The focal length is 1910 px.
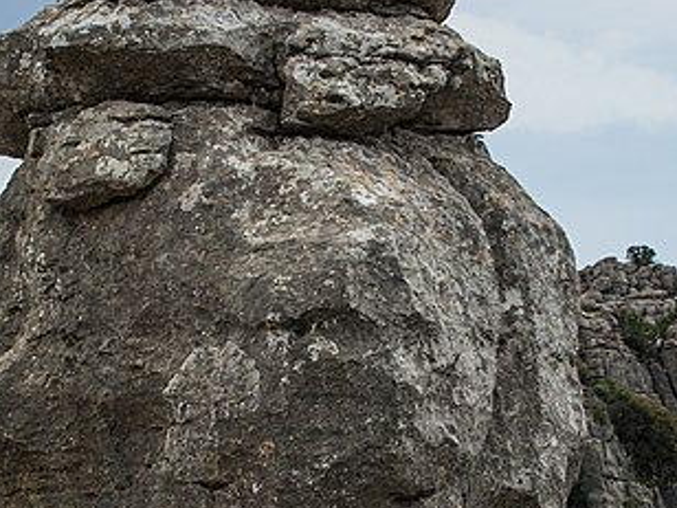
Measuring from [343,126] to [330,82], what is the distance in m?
0.21

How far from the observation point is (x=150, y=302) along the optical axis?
27.3 ft

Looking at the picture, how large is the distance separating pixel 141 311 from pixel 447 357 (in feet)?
4.43

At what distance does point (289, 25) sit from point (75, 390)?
199 centimetres

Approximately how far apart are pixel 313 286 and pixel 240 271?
396 millimetres

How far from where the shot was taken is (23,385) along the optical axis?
27.8 feet

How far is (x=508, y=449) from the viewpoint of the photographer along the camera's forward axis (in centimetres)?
873

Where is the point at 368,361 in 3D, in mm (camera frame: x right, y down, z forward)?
(121, 441, 7811)

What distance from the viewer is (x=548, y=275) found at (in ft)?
30.5

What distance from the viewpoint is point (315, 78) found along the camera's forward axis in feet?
28.4

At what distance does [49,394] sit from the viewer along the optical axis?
8.42 m

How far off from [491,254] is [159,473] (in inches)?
77.4

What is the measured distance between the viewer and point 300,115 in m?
8.59

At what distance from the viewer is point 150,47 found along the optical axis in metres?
8.68

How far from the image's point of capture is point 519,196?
371 inches

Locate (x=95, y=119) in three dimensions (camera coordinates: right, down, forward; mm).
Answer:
(-1109, -612, 8692)

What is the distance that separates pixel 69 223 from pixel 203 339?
0.99 m

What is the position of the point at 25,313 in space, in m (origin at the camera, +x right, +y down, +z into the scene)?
(-1.44, 0.27, 8.73)
